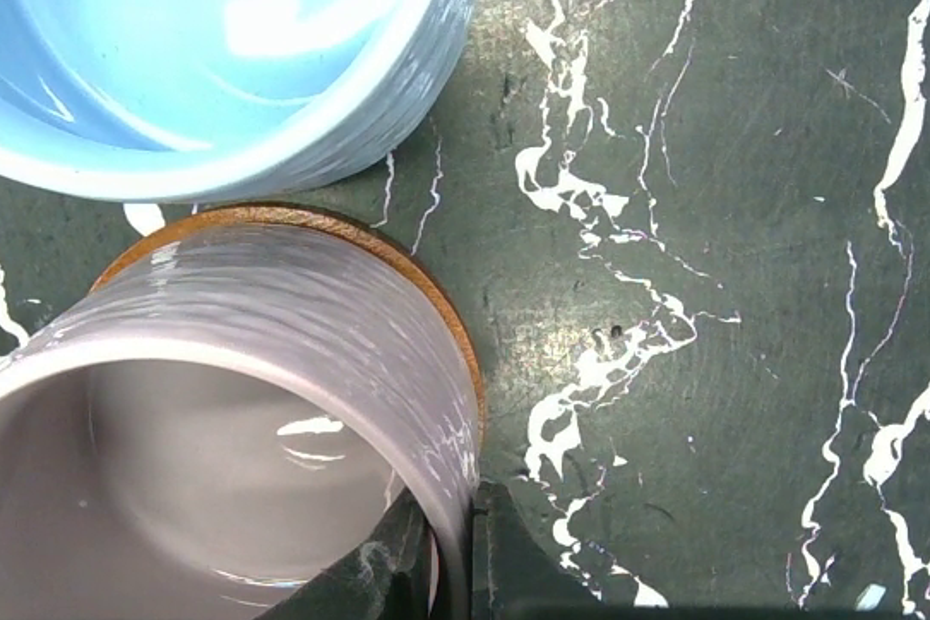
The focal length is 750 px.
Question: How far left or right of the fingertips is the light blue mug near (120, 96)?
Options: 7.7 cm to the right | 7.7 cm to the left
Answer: 7.7 cm to the left

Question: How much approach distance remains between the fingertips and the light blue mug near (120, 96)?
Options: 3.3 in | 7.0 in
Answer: 3.3 in

